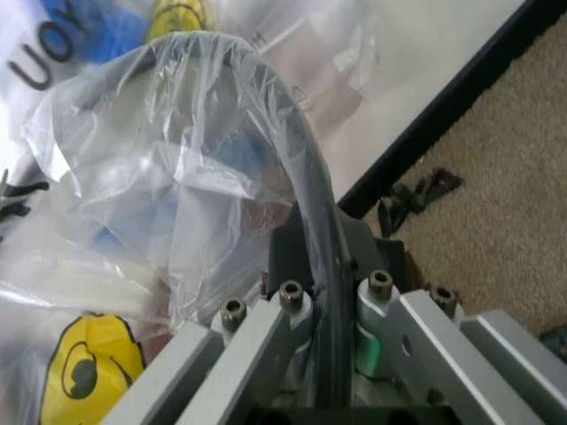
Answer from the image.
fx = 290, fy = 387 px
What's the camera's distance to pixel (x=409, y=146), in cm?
45.1 centimeters.
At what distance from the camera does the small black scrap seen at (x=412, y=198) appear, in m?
0.448 meters.
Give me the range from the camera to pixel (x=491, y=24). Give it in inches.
13.4 inches.
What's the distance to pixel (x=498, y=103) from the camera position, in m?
0.398 meters.
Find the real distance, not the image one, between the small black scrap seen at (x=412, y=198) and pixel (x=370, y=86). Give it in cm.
15.1 centimeters.
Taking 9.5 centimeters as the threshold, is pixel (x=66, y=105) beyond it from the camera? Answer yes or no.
Yes.
